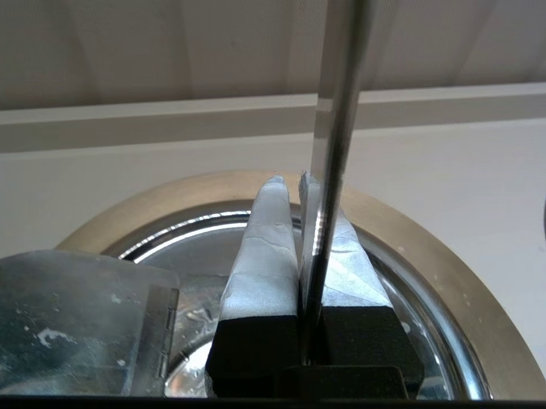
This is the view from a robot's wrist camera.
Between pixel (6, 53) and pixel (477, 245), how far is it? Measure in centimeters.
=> 36.3 centimeters
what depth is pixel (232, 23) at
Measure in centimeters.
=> 28.0 centimeters
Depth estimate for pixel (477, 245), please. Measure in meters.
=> 0.249 meters
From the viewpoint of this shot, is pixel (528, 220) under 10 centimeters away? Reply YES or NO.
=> NO
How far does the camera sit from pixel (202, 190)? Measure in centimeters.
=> 25.5 centimeters
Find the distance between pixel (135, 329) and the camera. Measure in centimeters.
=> 17.9 centimeters
